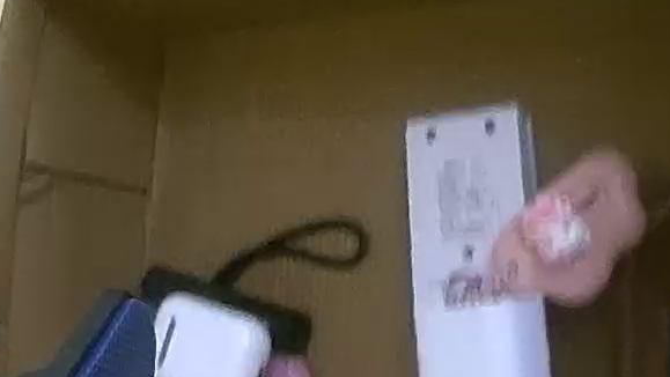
Q1. To grab the cardboard box at pixel (x=223, y=39), should the gripper move toward the left or right side of the image?
A. right
B. left
A1. B

Q2. Measuring sideways from the pink toy at pixel (x=583, y=222), which edge of the frame, right or left, could a ruler reach only in the longest distance?
A. right
B. left
A2. B

